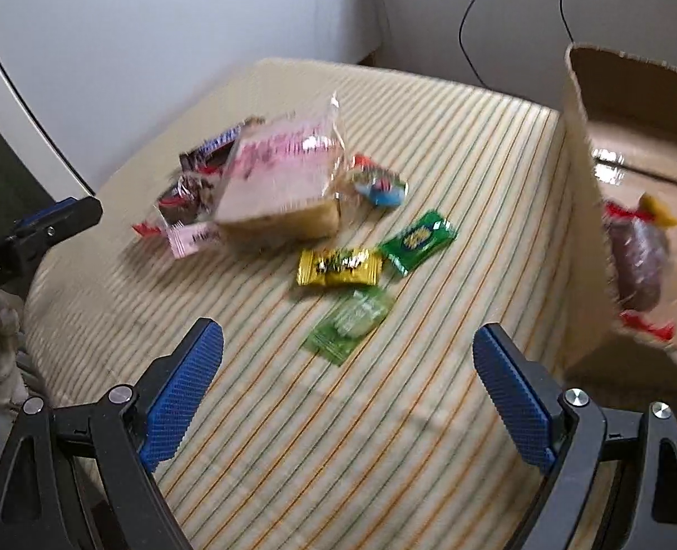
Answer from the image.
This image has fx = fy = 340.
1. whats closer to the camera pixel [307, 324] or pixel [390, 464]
pixel [390, 464]
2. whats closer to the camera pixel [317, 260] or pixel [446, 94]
pixel [317, 260]
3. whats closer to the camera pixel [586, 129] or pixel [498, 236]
pixel [586, 129]
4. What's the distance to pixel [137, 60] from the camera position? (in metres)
0.300 meters
